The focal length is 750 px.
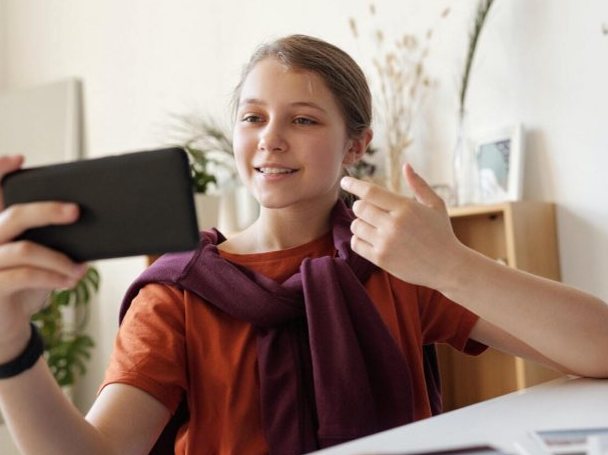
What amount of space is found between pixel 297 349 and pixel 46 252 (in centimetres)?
52

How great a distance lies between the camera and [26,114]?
3.76m

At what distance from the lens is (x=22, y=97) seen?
3805 mm

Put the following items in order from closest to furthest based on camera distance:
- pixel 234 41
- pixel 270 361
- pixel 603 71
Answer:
pixel 270 361 → pixel 603 71 → pixel 234 41

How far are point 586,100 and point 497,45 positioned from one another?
0.36 meters

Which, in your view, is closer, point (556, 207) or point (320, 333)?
point (320, 333)

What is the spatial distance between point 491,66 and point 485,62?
0.03 metres

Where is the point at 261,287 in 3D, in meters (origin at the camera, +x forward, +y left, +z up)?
(1.17, 0.07, -0.09)

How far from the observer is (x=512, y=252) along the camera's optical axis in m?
2.14

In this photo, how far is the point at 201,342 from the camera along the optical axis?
114cm

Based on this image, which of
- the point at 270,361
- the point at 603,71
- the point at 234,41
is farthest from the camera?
the point at 234,41

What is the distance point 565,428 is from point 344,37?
2287 mm

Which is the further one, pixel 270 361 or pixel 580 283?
pixel 580 283

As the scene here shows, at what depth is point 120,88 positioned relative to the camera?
362cm

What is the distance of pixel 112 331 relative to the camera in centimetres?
352

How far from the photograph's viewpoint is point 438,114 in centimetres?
257

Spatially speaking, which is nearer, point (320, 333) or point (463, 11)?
point (320, 333)

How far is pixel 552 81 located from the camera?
231 cm

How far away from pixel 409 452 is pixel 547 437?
0.13 meters

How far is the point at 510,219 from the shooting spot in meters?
2.15

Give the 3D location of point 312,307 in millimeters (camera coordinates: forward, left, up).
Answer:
(1155, -12, -123)

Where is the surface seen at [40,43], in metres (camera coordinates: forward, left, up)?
(4.00, 1.40, 0.98)

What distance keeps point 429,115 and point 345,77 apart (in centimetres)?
133
